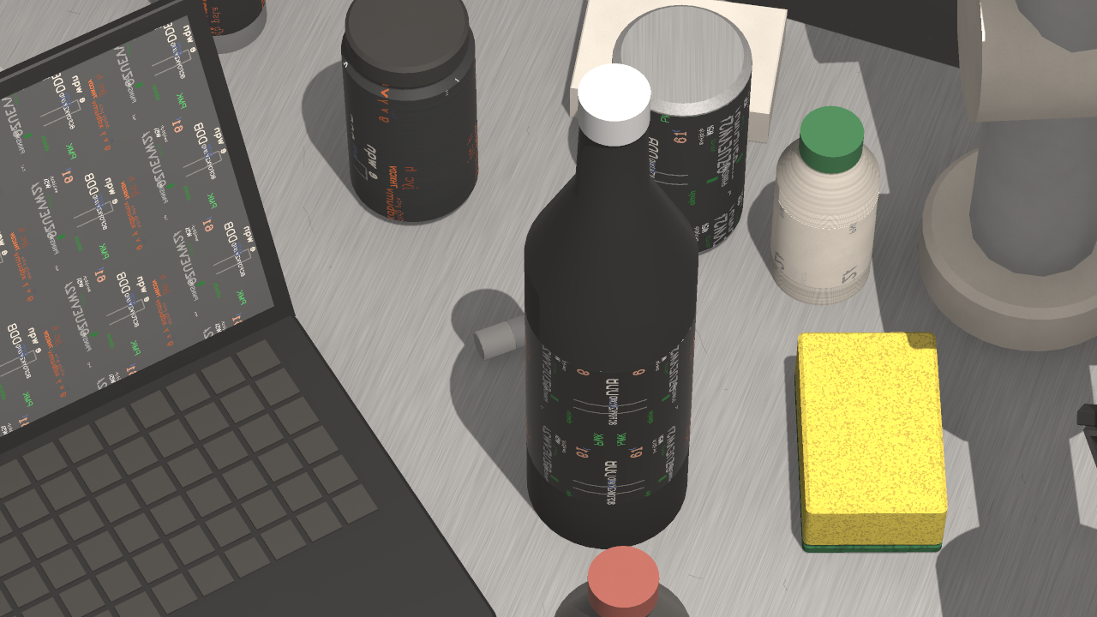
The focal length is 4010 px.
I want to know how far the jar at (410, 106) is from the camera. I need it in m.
1.90

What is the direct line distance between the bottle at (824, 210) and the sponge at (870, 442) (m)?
0.11

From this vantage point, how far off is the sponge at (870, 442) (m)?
1.86

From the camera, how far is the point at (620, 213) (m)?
1.69

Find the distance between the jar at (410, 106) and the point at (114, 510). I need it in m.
0.24

